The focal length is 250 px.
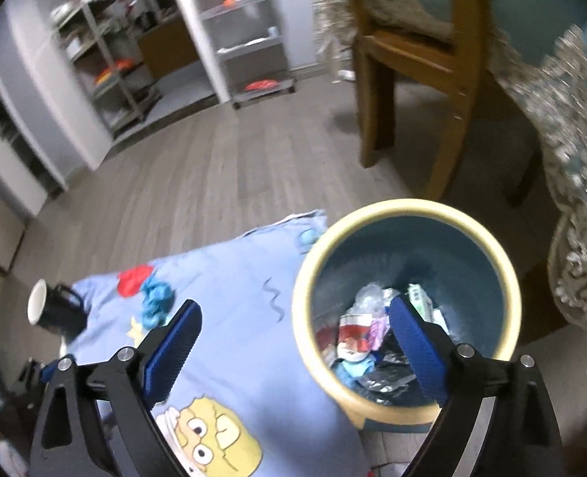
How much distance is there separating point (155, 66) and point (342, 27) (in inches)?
116.91

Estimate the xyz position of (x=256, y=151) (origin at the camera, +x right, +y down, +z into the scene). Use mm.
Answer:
(-140, -329, 896)

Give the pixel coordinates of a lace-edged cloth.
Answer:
(580, 147)

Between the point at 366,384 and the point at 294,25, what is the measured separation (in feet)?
4.998

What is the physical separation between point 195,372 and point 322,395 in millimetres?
154

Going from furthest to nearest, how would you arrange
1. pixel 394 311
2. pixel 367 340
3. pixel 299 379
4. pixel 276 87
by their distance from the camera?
1. pixel 276 87
2. pixel 367 340
3. pixel 299 379
4. pixel 394 311

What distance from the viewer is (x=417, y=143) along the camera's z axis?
0.736 metres

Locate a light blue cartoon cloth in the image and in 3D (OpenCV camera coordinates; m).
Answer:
(239, 329), at (-0.064, 0.109, 0.280)

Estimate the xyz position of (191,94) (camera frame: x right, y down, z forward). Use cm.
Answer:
(-81.6, -113.6, 162.3)

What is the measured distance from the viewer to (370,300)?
1.354ft

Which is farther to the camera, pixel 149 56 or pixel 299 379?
pixel 149 56

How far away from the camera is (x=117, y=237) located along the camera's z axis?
829 millimetres

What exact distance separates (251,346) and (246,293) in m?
0.068

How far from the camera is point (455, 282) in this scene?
325 mm

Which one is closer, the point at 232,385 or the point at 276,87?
the point at 232,385

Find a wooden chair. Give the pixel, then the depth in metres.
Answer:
(409,66), 0.305 metres

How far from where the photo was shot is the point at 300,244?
339 millimetres

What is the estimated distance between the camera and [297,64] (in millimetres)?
1193

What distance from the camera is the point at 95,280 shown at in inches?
14.62

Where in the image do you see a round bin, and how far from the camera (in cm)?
[409,248], 35.0 cm

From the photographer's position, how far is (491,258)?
23.1cm
